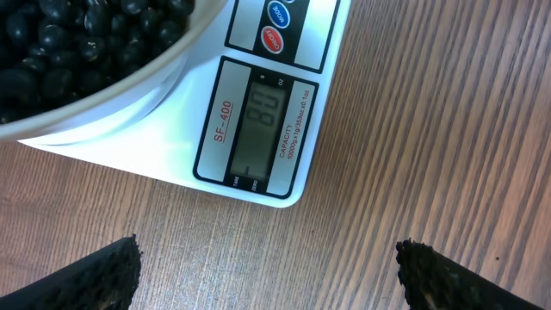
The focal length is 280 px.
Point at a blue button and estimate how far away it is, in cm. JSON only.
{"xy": [278, 12], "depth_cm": 15.1}
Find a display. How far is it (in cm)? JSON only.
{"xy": [251, 163], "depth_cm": 15.5}
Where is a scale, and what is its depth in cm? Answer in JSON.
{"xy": [222, 142], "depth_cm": 15.2}
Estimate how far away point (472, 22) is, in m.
0.17
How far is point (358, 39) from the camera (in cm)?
17.0
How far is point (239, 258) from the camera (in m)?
0.17
